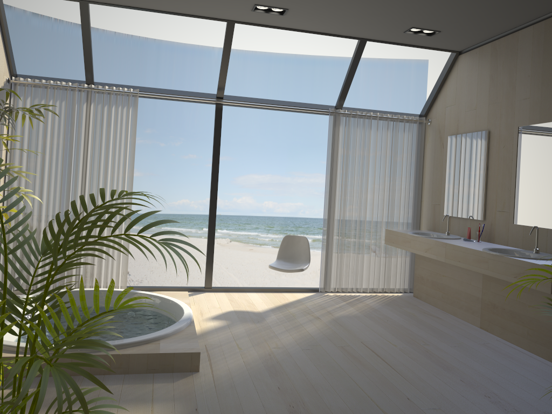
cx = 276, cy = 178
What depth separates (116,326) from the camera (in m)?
3.76

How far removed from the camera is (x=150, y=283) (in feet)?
49.0

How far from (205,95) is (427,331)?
3.23 meters

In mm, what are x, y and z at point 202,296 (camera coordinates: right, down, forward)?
(-758, 1229, 4954)

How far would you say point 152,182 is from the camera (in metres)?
14.9

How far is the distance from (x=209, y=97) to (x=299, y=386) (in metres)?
3.25

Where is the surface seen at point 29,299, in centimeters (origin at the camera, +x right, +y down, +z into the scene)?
(-87, 43, 169)

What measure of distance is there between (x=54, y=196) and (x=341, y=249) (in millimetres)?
3090

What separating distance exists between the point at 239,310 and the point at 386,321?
4.51ft

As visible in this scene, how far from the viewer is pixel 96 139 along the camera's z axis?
15.8 ft

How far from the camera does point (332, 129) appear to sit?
5.38 metres

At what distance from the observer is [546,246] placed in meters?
3.84

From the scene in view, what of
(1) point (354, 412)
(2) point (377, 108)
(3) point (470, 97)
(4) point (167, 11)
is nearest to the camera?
(1) point (354, 412)

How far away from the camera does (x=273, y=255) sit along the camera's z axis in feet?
51.3

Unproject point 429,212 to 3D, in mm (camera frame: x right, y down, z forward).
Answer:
(1787, 393, 5562)

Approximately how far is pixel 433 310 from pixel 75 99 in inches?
167

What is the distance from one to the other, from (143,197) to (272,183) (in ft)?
13.5

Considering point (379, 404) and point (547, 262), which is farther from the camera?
point (547, 262)

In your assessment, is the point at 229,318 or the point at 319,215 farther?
the point at 319,215

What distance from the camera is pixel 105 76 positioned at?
1433cm

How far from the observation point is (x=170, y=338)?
323 centimetres

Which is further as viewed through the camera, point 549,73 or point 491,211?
point 491,211

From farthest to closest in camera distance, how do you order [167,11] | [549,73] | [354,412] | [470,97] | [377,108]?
1. [377,108]
2. [470,97]
3. [167,11]
4. [549,73]
5. [354,412]
